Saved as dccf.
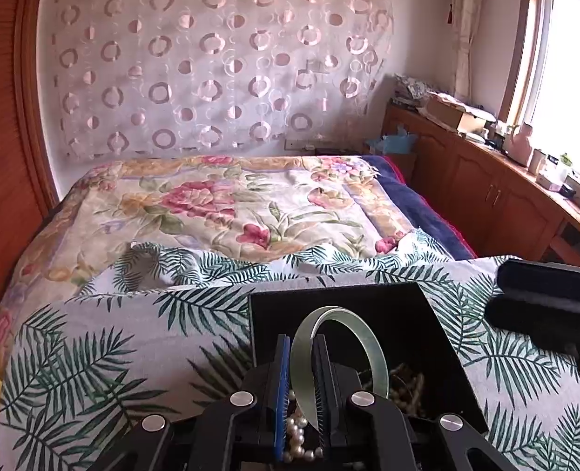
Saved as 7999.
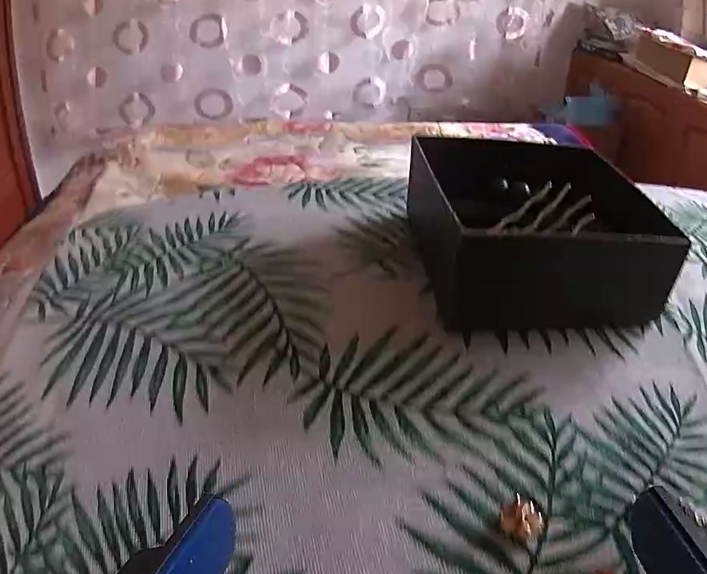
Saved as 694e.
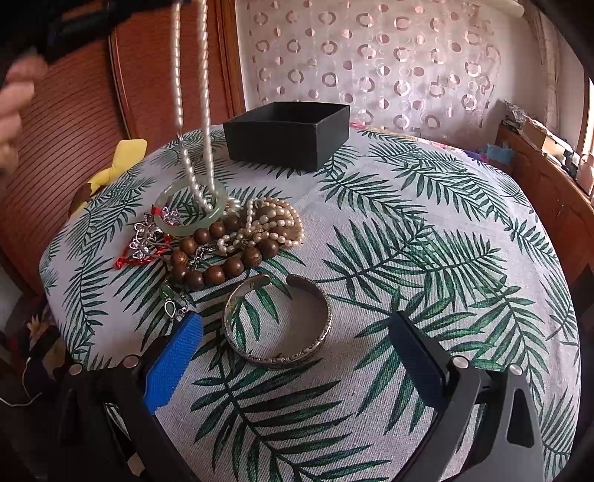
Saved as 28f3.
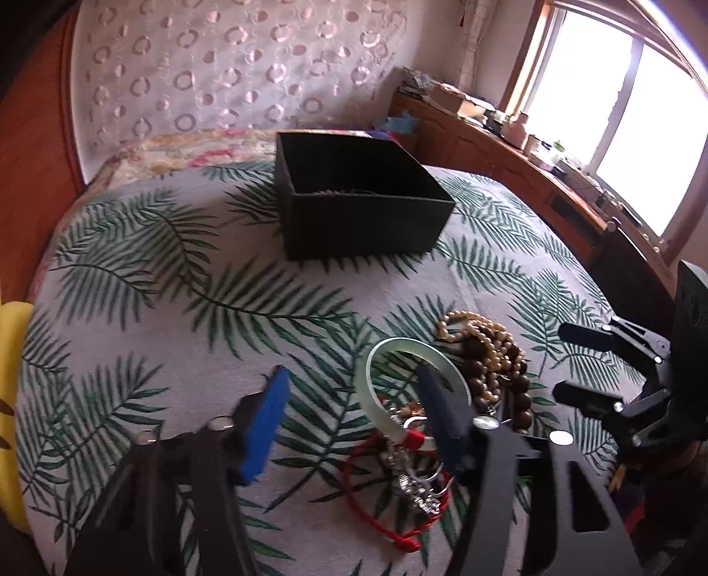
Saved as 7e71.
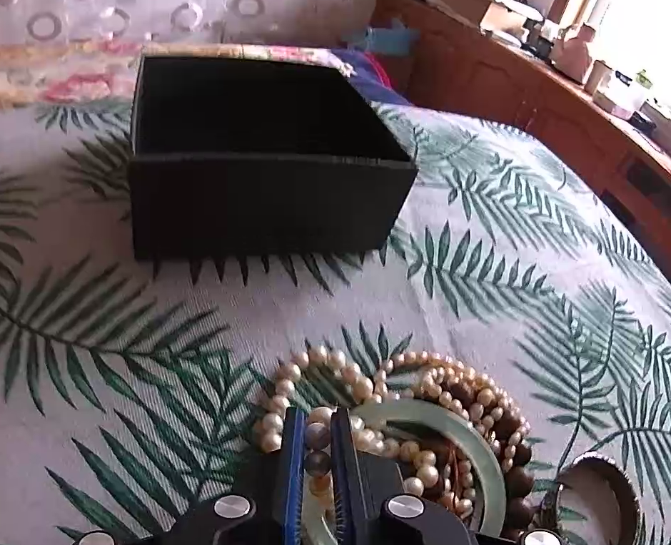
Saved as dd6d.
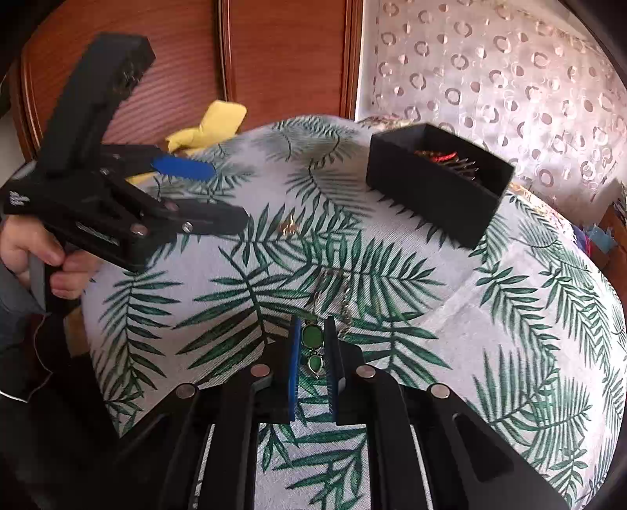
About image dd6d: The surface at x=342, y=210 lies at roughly 8.2 inches from the camera.
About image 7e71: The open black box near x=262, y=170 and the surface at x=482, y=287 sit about 5.6 inches from each other.
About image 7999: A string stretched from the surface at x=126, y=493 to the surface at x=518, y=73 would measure 90.0 inches.
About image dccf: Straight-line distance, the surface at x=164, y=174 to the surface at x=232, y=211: 16.7 inches.
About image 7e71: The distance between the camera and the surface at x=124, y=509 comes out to 4.6 inches.
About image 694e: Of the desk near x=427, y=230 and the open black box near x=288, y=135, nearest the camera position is the desk.
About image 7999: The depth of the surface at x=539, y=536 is 5.8 inches.
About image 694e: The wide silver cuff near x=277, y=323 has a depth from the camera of 5.0 inches.
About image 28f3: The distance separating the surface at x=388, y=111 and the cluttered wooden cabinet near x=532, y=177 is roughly 54.9 inches.
